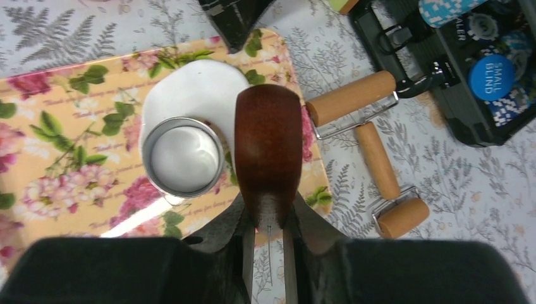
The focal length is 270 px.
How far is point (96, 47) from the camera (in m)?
0.26
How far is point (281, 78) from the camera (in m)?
0.30
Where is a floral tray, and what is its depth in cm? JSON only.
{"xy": [79, 192], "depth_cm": 24.7}
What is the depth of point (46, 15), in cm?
25.2
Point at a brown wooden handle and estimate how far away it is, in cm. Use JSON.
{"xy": [341, 101], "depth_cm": 29.1}
